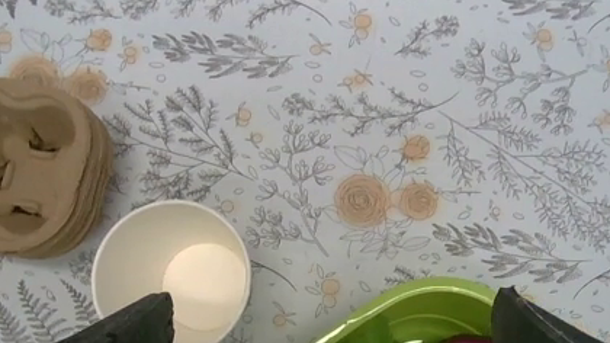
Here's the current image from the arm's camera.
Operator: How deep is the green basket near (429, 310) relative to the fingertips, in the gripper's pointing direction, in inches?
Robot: ~4.1 inches.
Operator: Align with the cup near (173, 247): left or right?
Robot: Left.
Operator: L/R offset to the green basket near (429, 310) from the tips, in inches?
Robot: Right by 2.2 inches.
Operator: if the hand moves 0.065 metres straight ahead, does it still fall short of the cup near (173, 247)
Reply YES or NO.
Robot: YES.
